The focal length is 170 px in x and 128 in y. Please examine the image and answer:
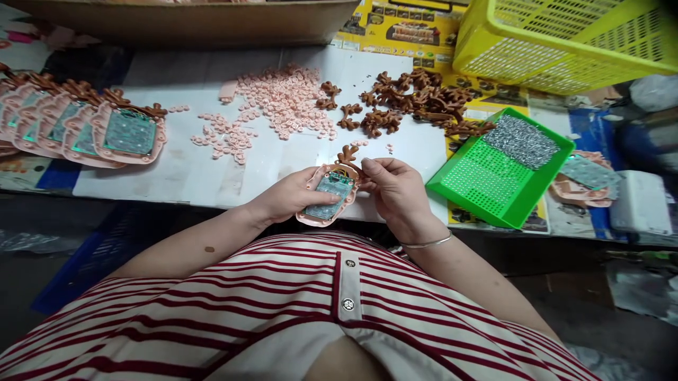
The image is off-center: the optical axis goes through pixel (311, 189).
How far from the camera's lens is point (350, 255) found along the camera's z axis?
199 mm

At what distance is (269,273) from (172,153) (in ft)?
0.93

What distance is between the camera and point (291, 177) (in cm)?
21.4

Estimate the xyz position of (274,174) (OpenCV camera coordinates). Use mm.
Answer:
(-61, -34, 279)

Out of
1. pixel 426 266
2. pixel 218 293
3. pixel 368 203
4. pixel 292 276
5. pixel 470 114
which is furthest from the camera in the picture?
pixel 470 114

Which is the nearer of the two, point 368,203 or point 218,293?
point 218,293

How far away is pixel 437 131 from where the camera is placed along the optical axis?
0.32 meters

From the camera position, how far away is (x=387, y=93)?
11.89 inches

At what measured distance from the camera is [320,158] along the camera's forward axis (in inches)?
11.42

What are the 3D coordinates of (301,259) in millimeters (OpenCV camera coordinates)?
(-10, 104, 188)

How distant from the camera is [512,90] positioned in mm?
355

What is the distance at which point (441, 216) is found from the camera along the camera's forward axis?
289 mm

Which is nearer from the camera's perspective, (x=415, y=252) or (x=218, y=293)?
(x=218, y=293)

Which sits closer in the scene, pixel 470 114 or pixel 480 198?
pixel 480 198

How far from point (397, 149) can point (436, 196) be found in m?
0.13

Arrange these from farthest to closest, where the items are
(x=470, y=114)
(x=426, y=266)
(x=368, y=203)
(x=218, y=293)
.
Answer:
1. (x=470, y=114)
2. (x=368, y=203)
3. (x=426, y=266)
4. (x=218, y=293)

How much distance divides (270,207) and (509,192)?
41.5 centimetres

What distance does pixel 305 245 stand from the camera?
0.654ft

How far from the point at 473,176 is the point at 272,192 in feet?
1.14

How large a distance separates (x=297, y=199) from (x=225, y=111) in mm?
257

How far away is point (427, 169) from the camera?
297 millimetres

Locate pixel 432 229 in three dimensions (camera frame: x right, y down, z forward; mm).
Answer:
(142, 62, 197)

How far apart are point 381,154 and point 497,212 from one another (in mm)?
237
